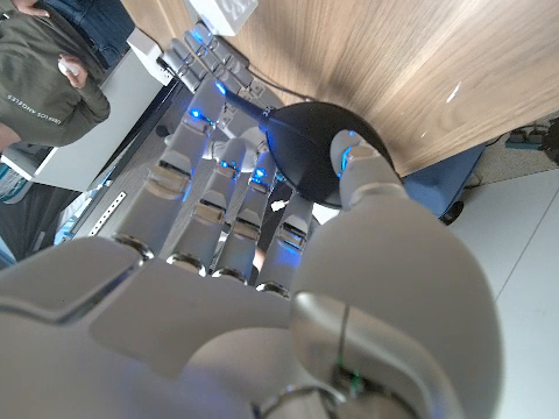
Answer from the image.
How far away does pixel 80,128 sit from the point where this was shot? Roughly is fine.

151 centimeters

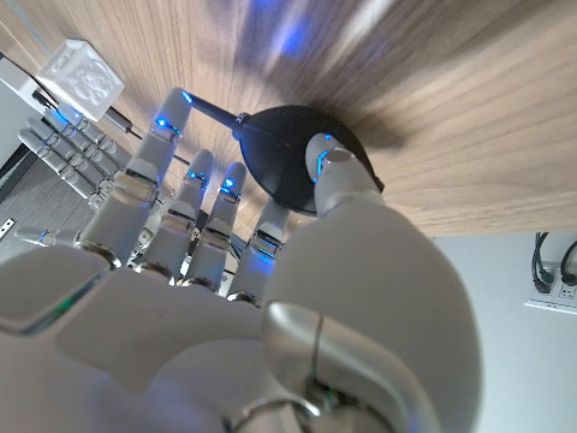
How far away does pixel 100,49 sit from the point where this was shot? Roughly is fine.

25 centimeters

